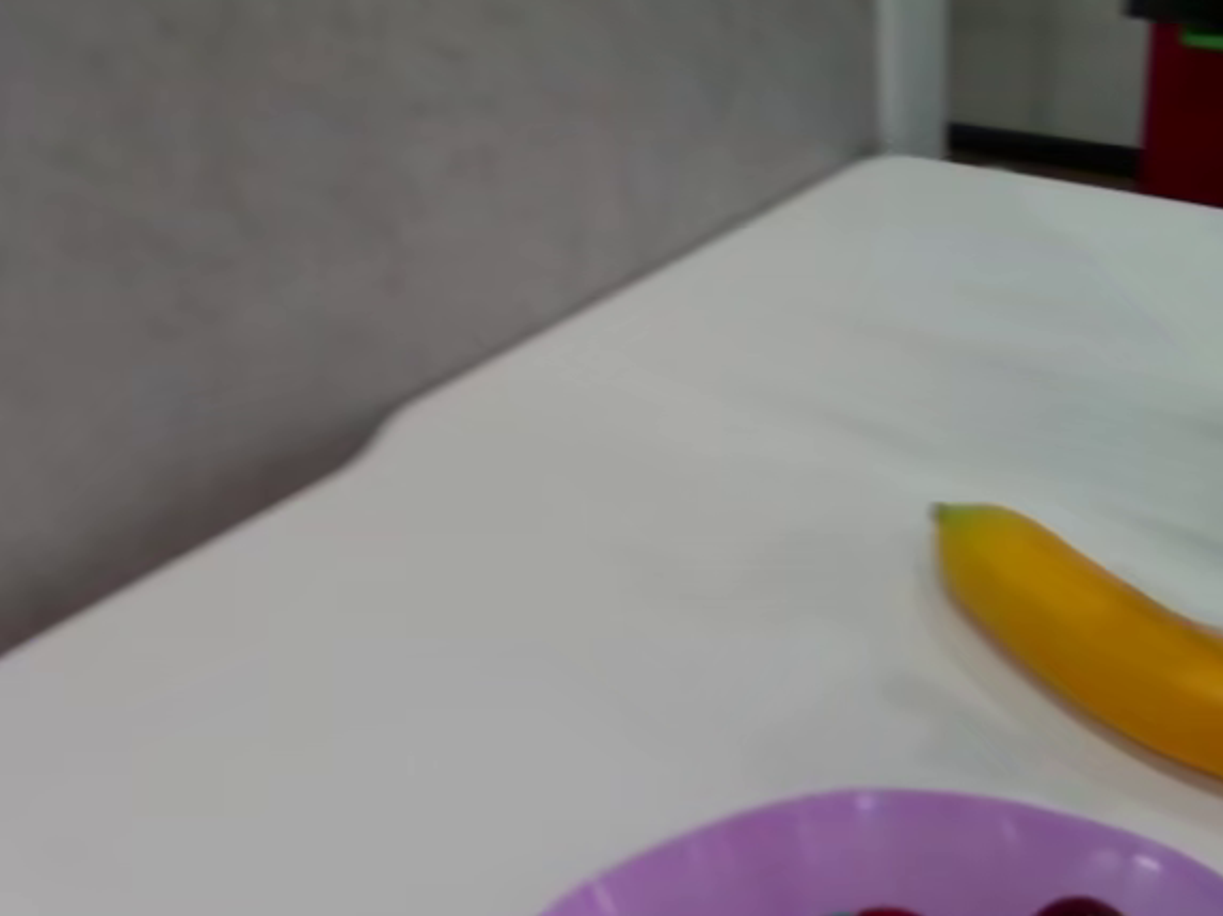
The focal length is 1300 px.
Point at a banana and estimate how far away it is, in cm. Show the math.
Pixel: (1147, 652)
Edge pixels: (1113, 729), (1168, 611)
Apparent span = sqrt((1168 - 1113)^2 + (729 - 611)^2) = 130 px
Actual span: about 4.3 cm
Depth = focal length * actual span / apparent span = 1300 * 4.3 / 130 = 43.0 cm
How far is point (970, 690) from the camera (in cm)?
42.7
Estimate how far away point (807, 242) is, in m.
0.746
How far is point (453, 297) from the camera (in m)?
0.650
